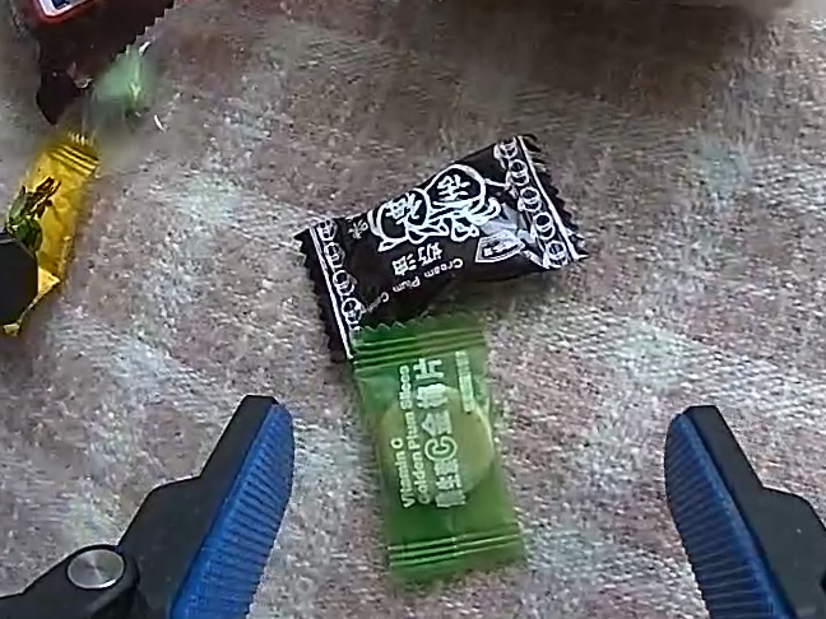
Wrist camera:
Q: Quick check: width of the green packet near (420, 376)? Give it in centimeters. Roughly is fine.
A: 2 centimeters
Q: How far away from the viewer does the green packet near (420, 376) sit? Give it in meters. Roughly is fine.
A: 0.14 meters
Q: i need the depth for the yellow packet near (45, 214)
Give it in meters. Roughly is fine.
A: 0.16 meters
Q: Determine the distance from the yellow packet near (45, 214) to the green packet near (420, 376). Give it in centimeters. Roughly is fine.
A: 9 centimeters
